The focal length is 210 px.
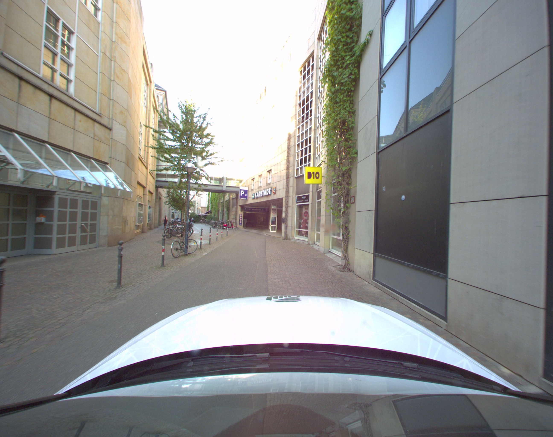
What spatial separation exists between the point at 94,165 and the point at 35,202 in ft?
7.53

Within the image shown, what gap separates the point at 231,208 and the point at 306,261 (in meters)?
28.4

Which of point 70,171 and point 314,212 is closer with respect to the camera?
point 70,171

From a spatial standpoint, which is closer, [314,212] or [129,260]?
[129,260]

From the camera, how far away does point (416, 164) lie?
11.5 feet

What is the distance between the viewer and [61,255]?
7450 millimetres

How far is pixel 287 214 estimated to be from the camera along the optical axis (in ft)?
51.6

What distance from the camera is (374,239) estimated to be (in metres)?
4.85

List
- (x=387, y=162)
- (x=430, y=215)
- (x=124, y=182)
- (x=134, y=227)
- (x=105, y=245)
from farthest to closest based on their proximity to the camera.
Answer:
1. (x=134, y=227)
2. (x=124, y=182)
3. (x=105, y=245)
4. (x=387, y=162)
5. (x=430, y=215)

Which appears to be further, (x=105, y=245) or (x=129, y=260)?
(x=105, y=245)

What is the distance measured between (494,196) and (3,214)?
13.3 meters

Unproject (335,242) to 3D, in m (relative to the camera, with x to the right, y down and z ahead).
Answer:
(2.56, 1.15, 9.54)

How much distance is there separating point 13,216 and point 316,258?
10.6 m

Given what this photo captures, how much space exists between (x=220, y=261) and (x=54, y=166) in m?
5.97

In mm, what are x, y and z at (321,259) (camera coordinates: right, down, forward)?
(1587, 1594, 7916)

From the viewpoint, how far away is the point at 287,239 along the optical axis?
15219 mm

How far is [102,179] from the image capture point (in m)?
8.58

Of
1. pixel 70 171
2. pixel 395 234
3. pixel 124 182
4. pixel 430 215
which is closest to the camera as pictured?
pixel 430 215

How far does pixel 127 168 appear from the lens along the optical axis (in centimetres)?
1126

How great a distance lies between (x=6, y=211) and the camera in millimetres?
7357

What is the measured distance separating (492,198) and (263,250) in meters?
8.52

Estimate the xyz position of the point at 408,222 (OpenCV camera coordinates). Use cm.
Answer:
(227, 8, 368)

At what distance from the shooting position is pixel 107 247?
954cm
